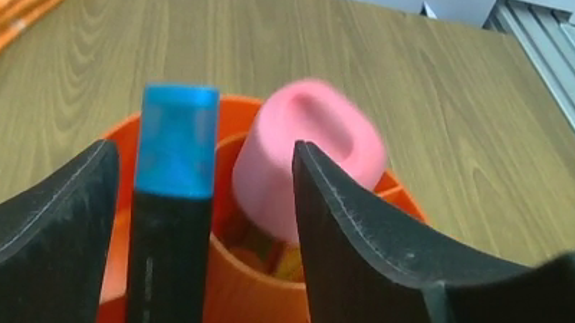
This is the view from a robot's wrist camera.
The span of the blue cap from edge to edge is 0.023 m.
Taking its longest dimension, the blue cap measures about 0.033 m.
distance from the blue cap seen at [178, 118] to the orange cup seen at [256, 312] is roughly 0.066 m
